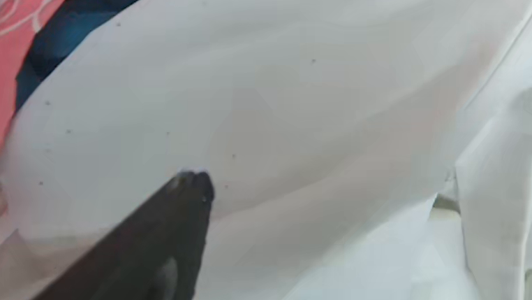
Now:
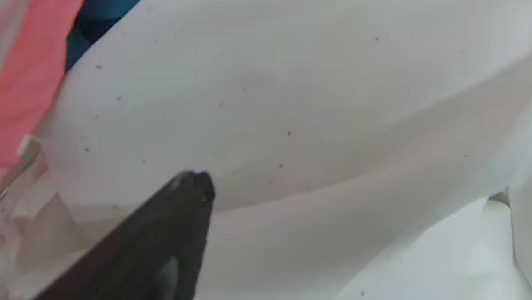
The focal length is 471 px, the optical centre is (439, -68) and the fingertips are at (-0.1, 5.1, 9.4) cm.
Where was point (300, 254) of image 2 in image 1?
[243, 268]
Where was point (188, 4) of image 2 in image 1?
[134, 38]
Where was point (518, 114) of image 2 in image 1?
[442, 123]
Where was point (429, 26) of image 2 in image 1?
[363, 46]
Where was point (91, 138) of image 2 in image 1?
[44, 171]
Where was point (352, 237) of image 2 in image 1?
[290, 249]
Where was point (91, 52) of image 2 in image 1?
[40, 89]
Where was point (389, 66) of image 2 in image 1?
[326, 85]
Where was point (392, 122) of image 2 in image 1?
[330, 138]
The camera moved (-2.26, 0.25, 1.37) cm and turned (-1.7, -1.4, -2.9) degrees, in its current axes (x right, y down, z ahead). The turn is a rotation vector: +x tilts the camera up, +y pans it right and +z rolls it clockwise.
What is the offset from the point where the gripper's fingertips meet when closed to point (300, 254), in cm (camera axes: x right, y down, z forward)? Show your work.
In image 1: (243, 268)
Lens distortion: small
Without the rotation = (243, 268) rotated by (1.7, 1.4, 2.9) degrees = (244, 234)
Disparity in x = 244 - 300 = -56 px
Pixels from centre = 244 - 439 = -195 px
Depth = (focal length * move right - pixels from centre * move ahead) / disparity = (471 * (-2.26) - (-195) * 1.37) / (-56) = (-1064.46 - (-267.15)) / (-56) = -797.31 / (-56) = 14.2 cm
Right of the camera ~ -4.2 cm
Down from the camera ~ 9.1 cm
Offset = (right, down, depth) - fingertips = (-4.2, 9.1, 14.2) - (-0.1, 5.1, 9.4) = (-4.1, 4.0, 4.8) cm
Between the fingers? no
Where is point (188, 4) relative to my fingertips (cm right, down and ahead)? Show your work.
In image 1: (134, 38)
Lens distortion: small
Without the rotation = (134, 38) rotated by (1.7, 1.4, 2.9) degrees = (147, 7)
Disparity in x = 147 - 188 = -41 px
Pixels from centre = 147 - 439 = -292 px
Depth = (focal length * move right - pixels from centre * move ahead) / disparity = (471 * (-2.26) - (-292) * 1.37) / (-41) = (-1064.46 - (-400.04)) / (-41) = -664.42 / (-41) = 16.2 cm
Right of the camera ~ -8.7 cm
Down from the camera ~ 2.3 cm
Offset = (right, down, depth) - fingertips = (-8.7, 2.3, 16.2) - (-0.1, 5.1, 9.4) = (-8.6, -2.8, 6.8) cm
Between the fingers? no
